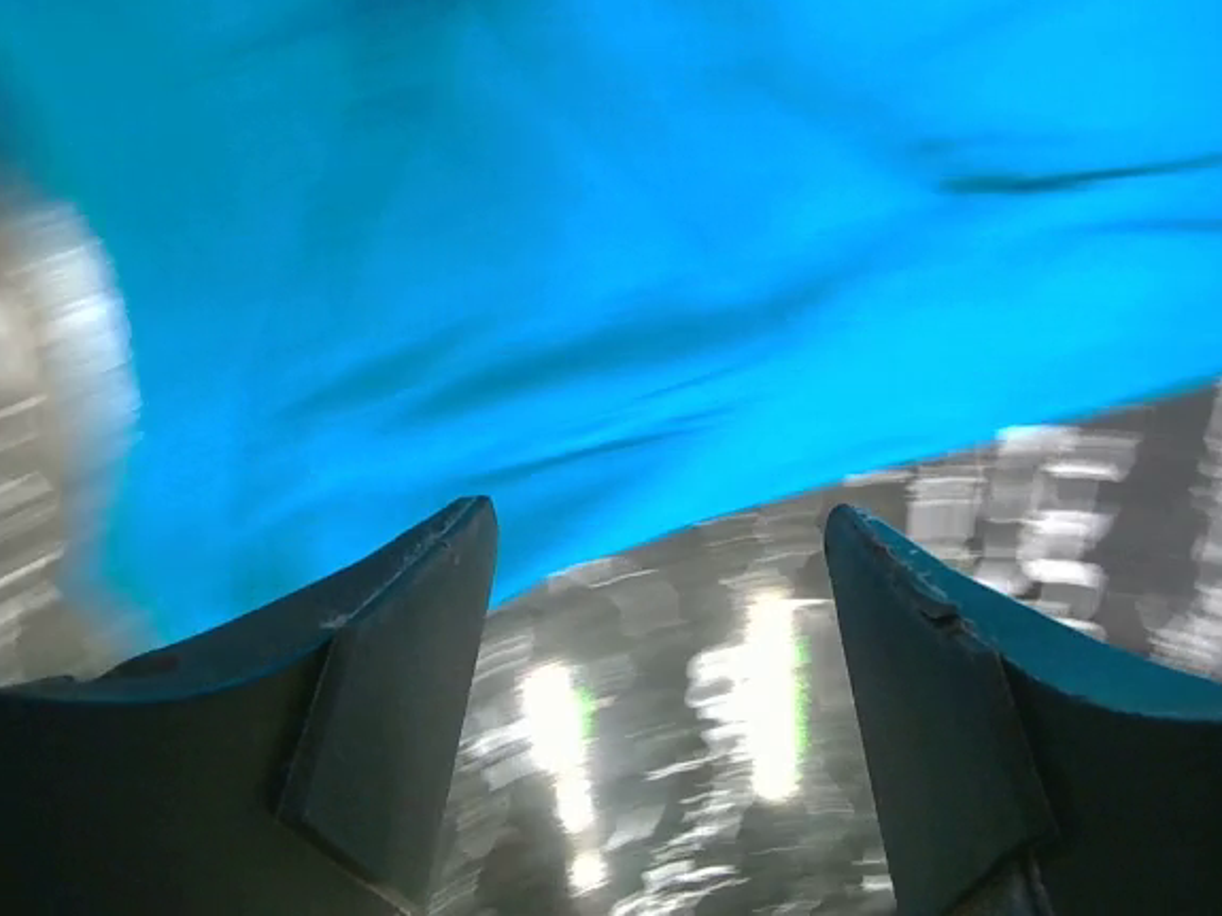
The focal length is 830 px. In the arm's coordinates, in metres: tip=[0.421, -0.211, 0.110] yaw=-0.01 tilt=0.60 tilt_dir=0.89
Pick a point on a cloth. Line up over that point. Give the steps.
Cloth: pixel (689, 215)
Where the gripper would land: (528, 356)
Error right in the picture: about 0.047 m
Error up in the picture: about 0.036 m
Picture right, in the arm's axes = (cos(yaw), sin(yaw)) = (cos(-0.01), sin(-0.01)) = (1.000, -0.010)
Picture up, in the arm's axes = (-sin(yaw), cos(yaw)) = (0.010, 1.000)
Move = error right * picture right + error up * picture up = 0.047 * (1.000, -0.010) + 0.036 * (0.010, 1.000) = (0.047, 0.036) m
Goal = tip + move = (0.421, -0.211) + (0.047, 0.036) = (0.468, -0.175) m
Distance to move = sqrt(0.047^2 + 0.036^2) = 0.059 m
Lined up before the move (within 0.02 m)? 0.059 >= 0.02, so no
